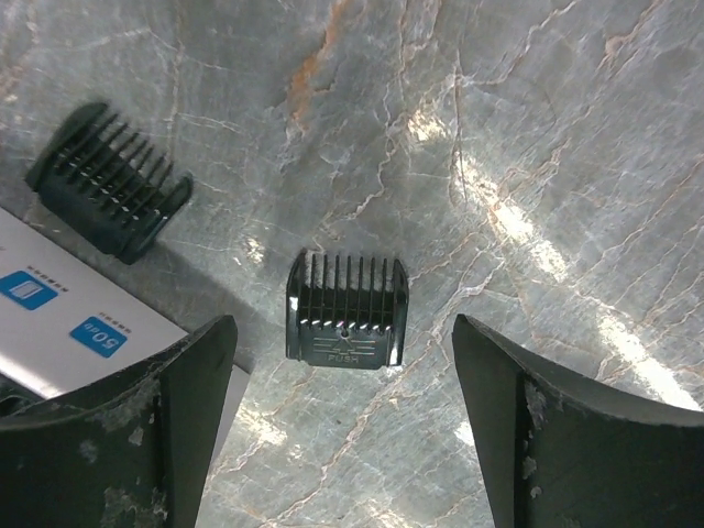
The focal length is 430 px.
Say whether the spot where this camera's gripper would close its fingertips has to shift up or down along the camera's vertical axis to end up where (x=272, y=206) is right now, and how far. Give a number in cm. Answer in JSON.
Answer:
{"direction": "up", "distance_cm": 4.4}

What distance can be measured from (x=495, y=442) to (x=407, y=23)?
0.437 feet

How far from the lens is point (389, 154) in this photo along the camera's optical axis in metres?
0.16

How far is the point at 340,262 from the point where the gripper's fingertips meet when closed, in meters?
0.04

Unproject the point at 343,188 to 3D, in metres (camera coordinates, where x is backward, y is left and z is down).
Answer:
(-0.165, 0.002, -0.029)

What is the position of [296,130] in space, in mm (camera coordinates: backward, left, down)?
(-158, 20, -50)

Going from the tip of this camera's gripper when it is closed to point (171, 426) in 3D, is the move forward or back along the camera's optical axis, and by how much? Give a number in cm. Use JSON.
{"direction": "back", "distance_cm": 5.5}

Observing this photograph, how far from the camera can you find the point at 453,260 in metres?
0.17

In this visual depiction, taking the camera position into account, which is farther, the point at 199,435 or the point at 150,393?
the point at 199,435

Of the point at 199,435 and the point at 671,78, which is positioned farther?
the point at 671,78

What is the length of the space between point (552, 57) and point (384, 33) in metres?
0.06

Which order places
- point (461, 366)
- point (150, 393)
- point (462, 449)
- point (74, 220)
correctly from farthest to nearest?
point (462, 449), point (74, 220), point (461, 366), point (150, 393)

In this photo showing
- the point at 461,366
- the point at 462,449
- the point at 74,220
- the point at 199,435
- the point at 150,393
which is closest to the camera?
the point at 150,393

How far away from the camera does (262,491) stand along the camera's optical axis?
0.728ft

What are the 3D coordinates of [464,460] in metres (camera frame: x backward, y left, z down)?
(-0.210, -0.056, 0.096)

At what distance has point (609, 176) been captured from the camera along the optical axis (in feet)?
0.52

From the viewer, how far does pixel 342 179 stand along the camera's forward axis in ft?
0.54

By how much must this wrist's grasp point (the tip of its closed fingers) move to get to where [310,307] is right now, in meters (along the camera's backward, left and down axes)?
(-0.026, 0.014, -0.004)

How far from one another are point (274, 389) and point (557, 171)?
0.15 m

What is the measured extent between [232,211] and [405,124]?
74 millimetres

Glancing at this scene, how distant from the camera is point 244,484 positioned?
22.1 cm

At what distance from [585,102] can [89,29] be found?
0.18 meters

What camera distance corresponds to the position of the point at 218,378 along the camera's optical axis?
128 millimetres

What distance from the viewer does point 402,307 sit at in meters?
0.17

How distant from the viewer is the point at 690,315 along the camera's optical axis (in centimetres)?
17.8

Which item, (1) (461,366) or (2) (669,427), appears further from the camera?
(1) (461,366)

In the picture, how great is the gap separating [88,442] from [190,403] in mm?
42
